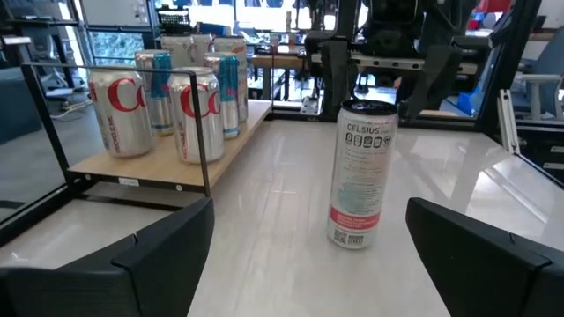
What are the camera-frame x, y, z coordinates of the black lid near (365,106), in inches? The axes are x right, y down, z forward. (2.9, -2.0, 10.3)
